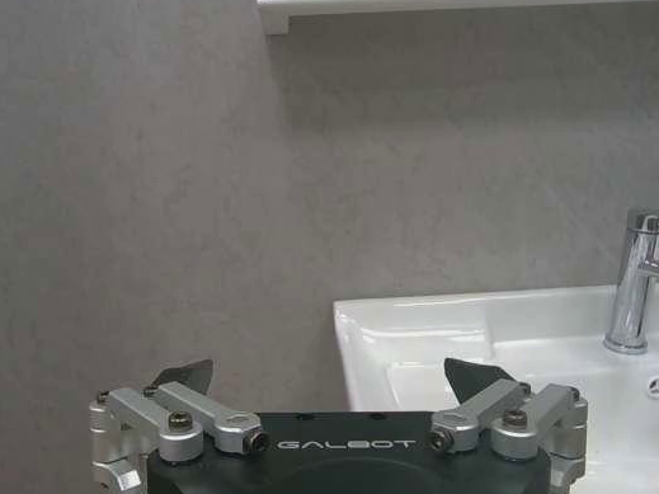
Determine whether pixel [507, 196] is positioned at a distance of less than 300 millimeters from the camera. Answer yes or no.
no
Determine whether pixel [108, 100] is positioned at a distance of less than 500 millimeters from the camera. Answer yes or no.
no
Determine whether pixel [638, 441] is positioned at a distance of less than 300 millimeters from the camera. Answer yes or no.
no
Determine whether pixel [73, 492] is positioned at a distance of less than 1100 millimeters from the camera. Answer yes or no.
yes
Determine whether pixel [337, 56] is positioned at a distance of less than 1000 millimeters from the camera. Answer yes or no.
yes
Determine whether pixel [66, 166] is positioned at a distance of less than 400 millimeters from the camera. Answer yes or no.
no
